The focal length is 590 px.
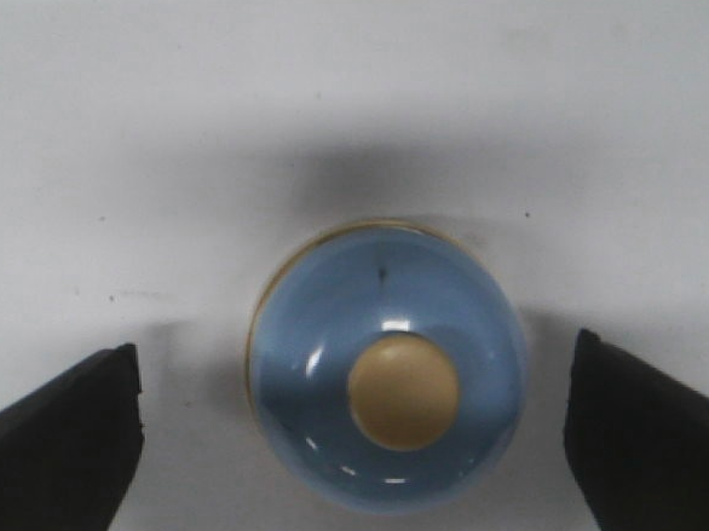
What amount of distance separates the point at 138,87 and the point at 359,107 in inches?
2.11

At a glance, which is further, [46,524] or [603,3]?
[603,3]

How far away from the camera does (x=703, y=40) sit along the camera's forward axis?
153 mm

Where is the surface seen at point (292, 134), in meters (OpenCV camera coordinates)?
(-0.015, -0.032, 0.146)

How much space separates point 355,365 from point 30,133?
3.82 inches

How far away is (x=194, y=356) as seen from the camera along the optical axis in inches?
5.70

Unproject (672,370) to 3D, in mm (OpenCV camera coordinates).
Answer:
(81, 27, 155)

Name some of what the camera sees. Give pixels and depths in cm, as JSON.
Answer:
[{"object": "bell", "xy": [388, 365], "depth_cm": 10.7}]

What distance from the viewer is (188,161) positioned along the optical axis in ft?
0.471

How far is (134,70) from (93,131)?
1.8 cm

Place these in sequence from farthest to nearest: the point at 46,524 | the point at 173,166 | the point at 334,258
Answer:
the point at 173,166
the point at 334,258
the point at 46,524

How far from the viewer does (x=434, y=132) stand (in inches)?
5.85

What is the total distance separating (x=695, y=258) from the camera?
154mm

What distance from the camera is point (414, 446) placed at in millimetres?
107

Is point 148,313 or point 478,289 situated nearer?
point 478,289

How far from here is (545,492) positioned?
0.153 meters

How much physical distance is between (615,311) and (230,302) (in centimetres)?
9.7

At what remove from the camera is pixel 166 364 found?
14.4 centimetres
